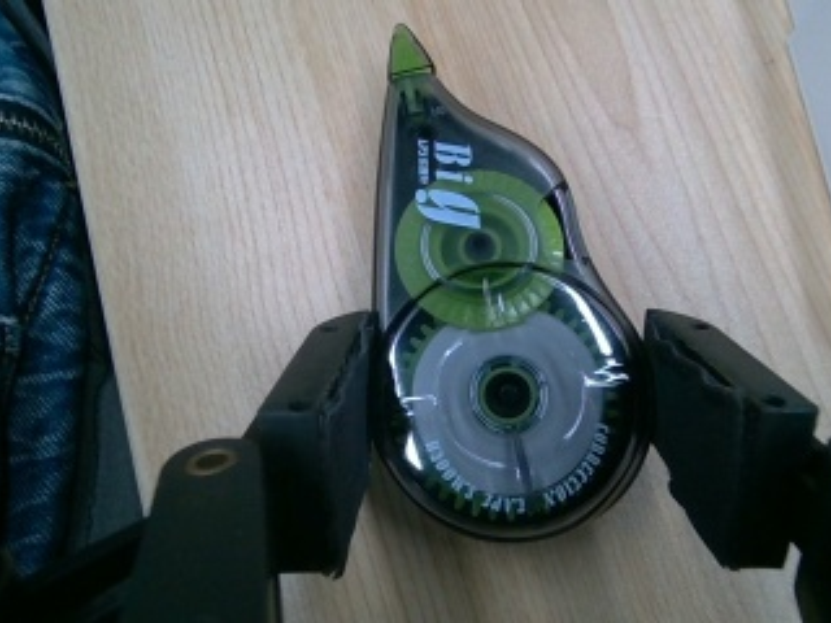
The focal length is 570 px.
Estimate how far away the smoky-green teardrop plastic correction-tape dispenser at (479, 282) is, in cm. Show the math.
Real span ≈ 3.6 cm
Edges: (377, 282), (601, 282)
Apparent span = 601 - 377 = 224 px
Distance from the camera = focal length · real span / apparent span = 570 · 3.6 / 224 = 9.2 cm
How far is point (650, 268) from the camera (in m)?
0.121
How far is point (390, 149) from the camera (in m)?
0.094
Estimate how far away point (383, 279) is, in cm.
9.2
